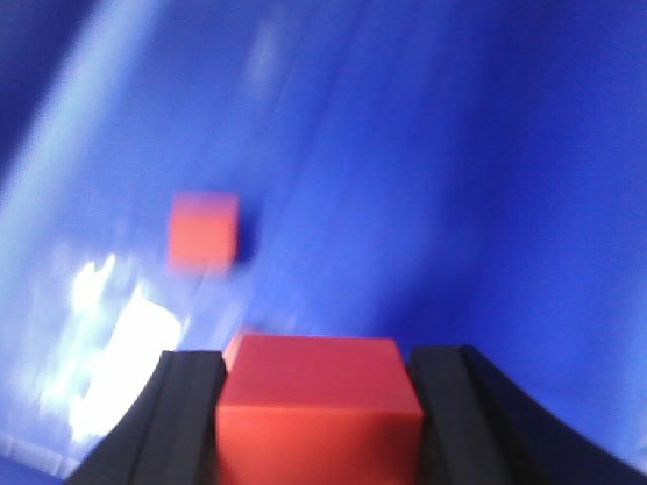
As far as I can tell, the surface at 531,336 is 27 cm from the camera.
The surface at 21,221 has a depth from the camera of 35 cm.
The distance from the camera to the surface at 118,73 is 38 cm.
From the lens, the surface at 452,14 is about 41 cm away.
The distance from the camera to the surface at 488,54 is 40 cm.
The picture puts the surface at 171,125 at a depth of 37 cm.
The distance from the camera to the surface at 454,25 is 41 cm.
